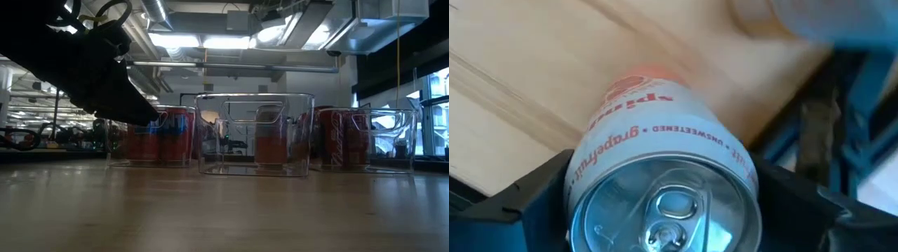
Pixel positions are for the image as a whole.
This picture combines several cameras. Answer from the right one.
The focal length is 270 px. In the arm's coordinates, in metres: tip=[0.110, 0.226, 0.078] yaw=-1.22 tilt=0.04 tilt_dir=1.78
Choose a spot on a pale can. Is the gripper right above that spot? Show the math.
Pale can: at (664, 190)
Spot straight below the gripper: (664, 162)
Gap right in the picture ≈ -0.002 m
Gap up in the picture ≈ 0.007 m, ignoring height (the point only appears below the landing spot because of the viewpoint)
Picture right, in the arm's axes = (cos(yaw), sin(yaw)) = (cos(-1.22), sin(-1.22)) = (0.344, -0.939)
Picture up, in the arm's axes = (-sin(yaw), cos(yaw)) = (0.939, 0.344)
Move = gap right · picture right + gap up · picture up = -0.002 · (0.344, -0.939) + 0.007 · (0.939, 0.344) = (0.006, 0.004) m
Goal = tip + move = (0.110, 0.226) + (0.006, 0.004) = (0.116, 0.230) m
Distance to move = √(0.006² + 0.004²) = 0.007 m
Lined up (within 0.02 m)? 0.007 < 0.02, so yes
